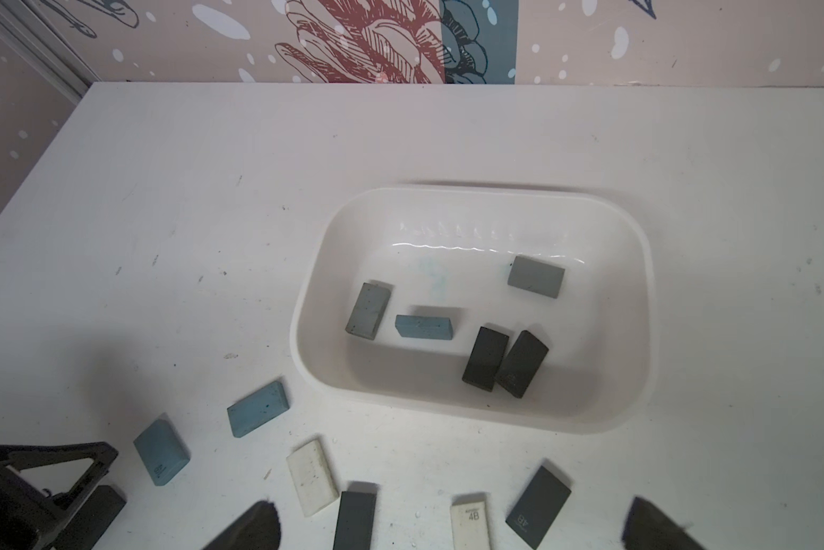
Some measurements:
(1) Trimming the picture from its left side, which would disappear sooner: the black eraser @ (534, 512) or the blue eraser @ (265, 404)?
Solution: the blue eraser
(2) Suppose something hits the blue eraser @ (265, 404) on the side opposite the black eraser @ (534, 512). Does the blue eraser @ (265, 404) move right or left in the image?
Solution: right
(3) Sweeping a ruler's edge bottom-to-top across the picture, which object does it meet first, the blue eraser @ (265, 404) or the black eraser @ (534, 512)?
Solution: the black eraser
